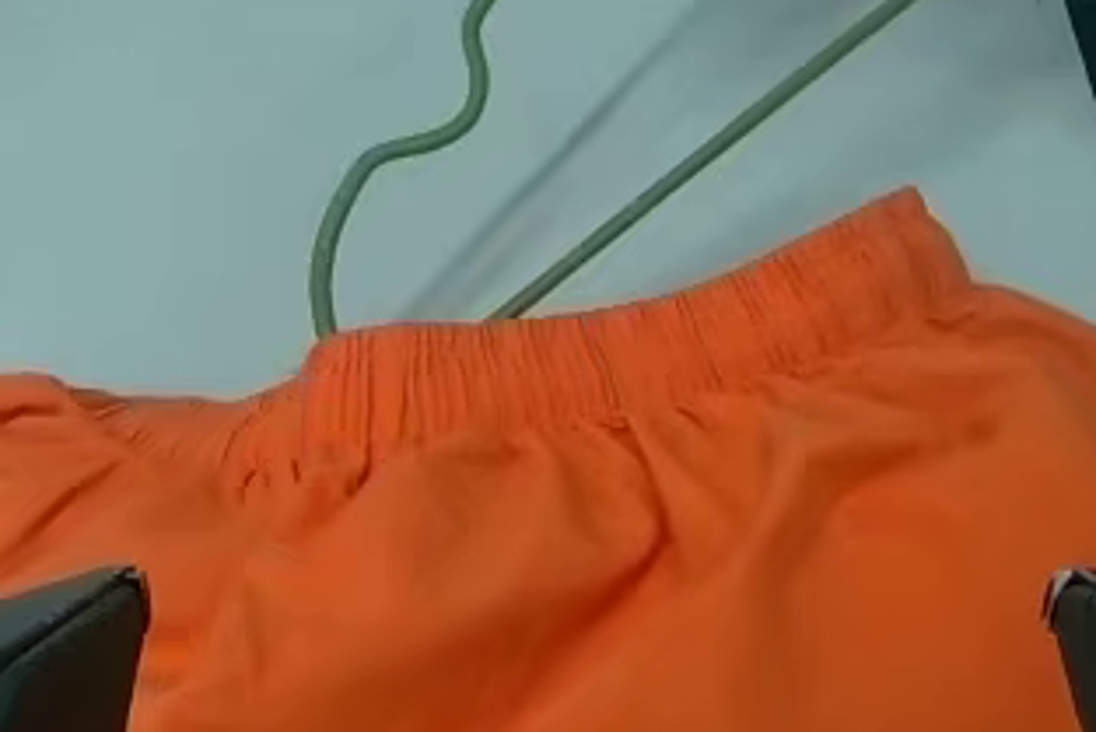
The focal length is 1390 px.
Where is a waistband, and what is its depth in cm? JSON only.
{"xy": [379, 387], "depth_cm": 31.1}
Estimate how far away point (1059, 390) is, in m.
0.243
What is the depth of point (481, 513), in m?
0.283
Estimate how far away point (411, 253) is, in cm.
37.4
